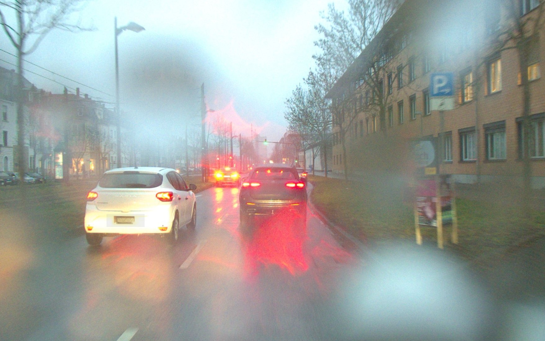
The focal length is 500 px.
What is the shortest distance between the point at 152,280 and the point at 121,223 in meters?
1.09

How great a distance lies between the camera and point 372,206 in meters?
17.1

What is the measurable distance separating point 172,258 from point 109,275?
43.5 inches

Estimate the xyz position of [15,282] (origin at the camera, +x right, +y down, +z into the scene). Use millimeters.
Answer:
(-3482, 1440, 6817)

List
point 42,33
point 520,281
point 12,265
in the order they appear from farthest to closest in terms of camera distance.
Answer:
1. point 42,33
2. point 12,265
3. point 520,281

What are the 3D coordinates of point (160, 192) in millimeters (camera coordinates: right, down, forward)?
(-2017, 388, 9051)

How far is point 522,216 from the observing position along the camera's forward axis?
39.5 ft

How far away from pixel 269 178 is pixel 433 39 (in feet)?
18.5

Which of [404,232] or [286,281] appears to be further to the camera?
[286,281]

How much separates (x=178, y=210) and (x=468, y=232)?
19.5 feet

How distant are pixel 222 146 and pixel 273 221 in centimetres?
225

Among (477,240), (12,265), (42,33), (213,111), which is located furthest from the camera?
(213,111)

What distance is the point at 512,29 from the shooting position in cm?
837

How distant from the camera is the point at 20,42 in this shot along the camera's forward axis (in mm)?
12067

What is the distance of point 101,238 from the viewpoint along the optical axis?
891cm

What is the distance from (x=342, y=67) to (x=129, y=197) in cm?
1671

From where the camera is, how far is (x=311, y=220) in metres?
12.8

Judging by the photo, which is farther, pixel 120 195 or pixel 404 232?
pixel 404 232

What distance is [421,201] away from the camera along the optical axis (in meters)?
8.98

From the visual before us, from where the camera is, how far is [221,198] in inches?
504

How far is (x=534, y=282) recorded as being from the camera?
20.8ft

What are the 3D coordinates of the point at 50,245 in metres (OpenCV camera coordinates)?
(-3.89, 1.25, 8.83)

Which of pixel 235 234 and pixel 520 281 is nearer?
pixel 520 281
